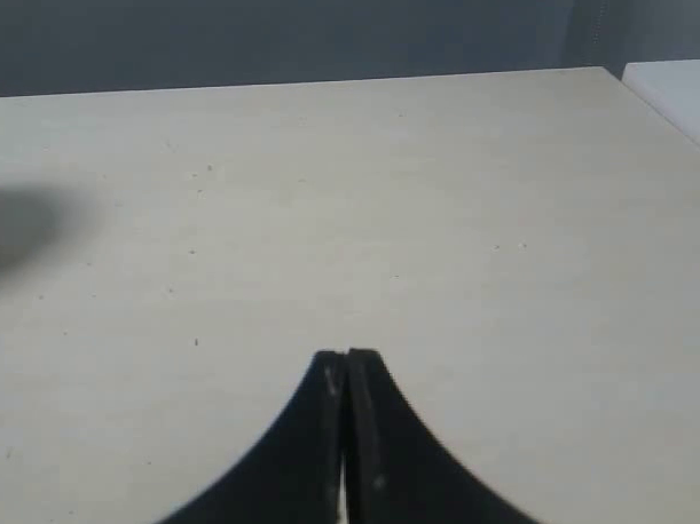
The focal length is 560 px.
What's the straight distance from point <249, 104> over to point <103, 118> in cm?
14.6
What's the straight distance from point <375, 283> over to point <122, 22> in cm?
63.8
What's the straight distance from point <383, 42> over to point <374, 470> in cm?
87.5
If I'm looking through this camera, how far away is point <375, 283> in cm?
37.8
